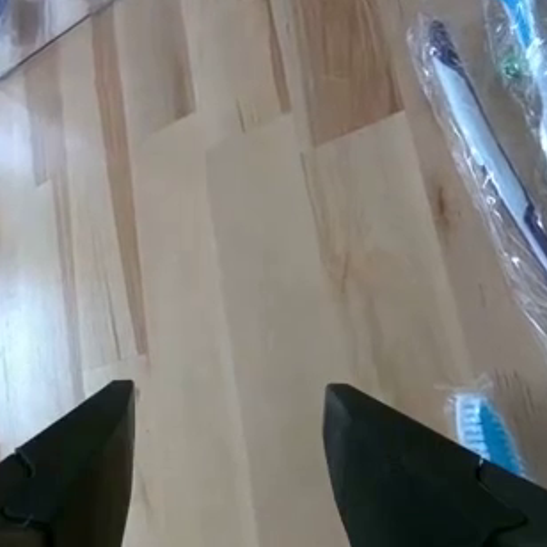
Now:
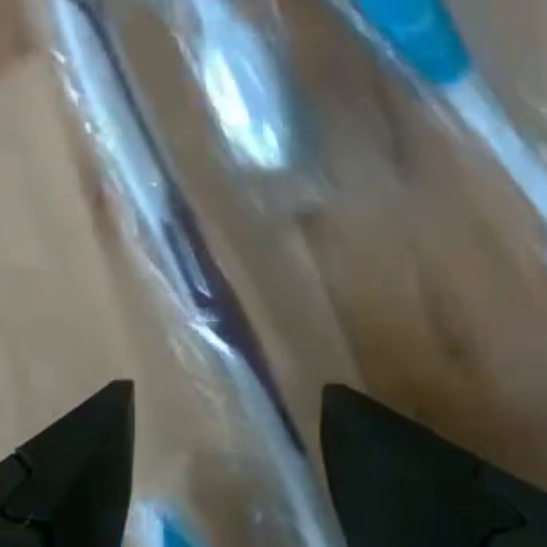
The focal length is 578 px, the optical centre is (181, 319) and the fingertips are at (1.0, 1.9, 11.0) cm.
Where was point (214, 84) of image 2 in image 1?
out of view
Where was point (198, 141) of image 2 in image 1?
[530, 175]
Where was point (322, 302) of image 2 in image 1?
out of view
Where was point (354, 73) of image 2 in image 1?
out of view
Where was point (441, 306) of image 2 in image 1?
out of view
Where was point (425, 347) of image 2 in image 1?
out of view
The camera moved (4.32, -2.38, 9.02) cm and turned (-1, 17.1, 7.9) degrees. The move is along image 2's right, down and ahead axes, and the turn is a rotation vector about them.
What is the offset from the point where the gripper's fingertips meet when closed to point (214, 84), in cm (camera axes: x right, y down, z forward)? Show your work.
In image 1: out of view, so can't triangulate
Depth ≈ 13.1 cm
Right of the camera = (x − centre x) × depth ÷ focal length = (214 − 181) × 13.1 ÷ 578 = 0.7 cm
Down from the camera = (y − centre y) × depth ÷ focal length = (84 − 319) × 13.1 ÷ 578 = -5.3 cm
From the fingertips = (right, down, depth) − fingertips = (0.7, -5.3, 13.1) − (1.0, 1.9, 11.0) = (-0.3, -7.2, 2.1) cm
Between the fingers? no
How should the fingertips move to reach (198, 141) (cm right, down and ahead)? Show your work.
In image 1: (530, 175)
Lens distortion: small
Corrected for the turn = (530, 175) rotated by (1, -17.1, -7.9) degrees = (307, 151)
Shift in x = 307 − 198 = 109 px
Pixels from centre = 307 − 181 = 126 px
Depth = (focal length × move right − pixels from centre × move ahead) ÷ shift = (578 × 4.32 − 126 × 9.02) ÷ 109 = (2496.96 − 1136.52) ÷ 109 = 1360.44 ÷ 109 = 12.5 cm
Right of the camera = (x − centre x) × depth ÷ focal length = (198 − 181) × 12.5 ÷ 578 = 0.4 cm
Down from the camera = (y − centre y) × depth ÷ focal length = (141 − 319) × 12.5 ÷ 578 = -3.8 cm
From the fingertips = (right, down, depth) − fingertips = (0.4, -3.8, 12.5) − (1.0, 1.9, 11.0) = (-0.6, -5.7, 1.5) cm
Between the fingers? no
